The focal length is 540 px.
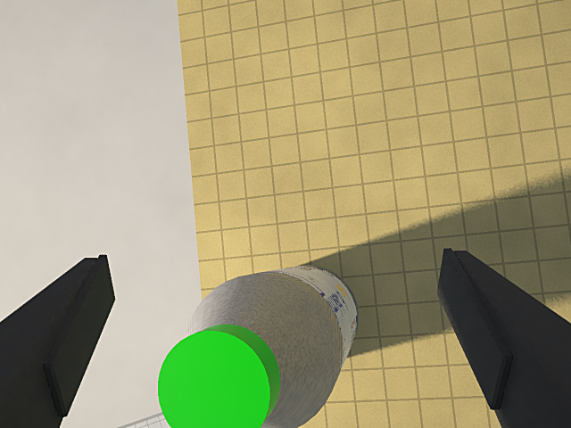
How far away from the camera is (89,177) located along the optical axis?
32.7cm

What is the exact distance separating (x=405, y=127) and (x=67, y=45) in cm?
21.7

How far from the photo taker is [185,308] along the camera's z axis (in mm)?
310

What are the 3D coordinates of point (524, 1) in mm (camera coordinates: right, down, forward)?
(124, -111, 283)

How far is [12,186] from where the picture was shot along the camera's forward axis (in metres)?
0.337

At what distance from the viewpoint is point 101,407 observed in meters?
0.316

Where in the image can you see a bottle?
(244, 366)

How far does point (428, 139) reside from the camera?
0.288 meters

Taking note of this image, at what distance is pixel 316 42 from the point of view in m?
0.303

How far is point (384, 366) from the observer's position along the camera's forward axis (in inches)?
11.20

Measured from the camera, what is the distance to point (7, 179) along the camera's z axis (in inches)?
13.33

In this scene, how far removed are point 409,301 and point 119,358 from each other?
171 millimetres

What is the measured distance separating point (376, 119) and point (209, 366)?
19.5 centimetres

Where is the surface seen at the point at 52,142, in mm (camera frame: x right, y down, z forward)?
(-147, -45, 334)

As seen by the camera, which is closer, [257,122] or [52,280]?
[257,122]

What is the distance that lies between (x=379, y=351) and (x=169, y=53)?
0.211 m

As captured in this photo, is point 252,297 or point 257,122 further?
point 257,122
